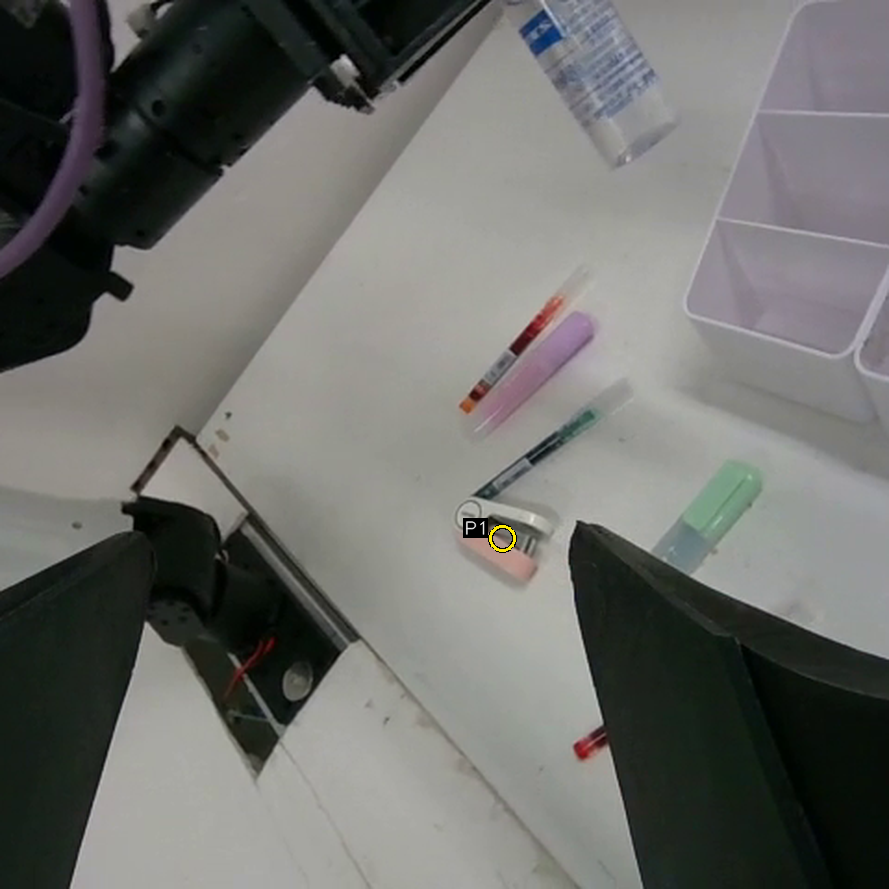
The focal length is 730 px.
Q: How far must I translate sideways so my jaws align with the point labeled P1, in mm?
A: In the left-right direction, the point labeled P1 is displaced from the claw by 82 millimetres right.
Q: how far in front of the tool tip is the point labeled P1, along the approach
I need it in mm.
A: Looking down the gripper's axis, the fingertips are behind the point labeled P1 by 177 millimetres.
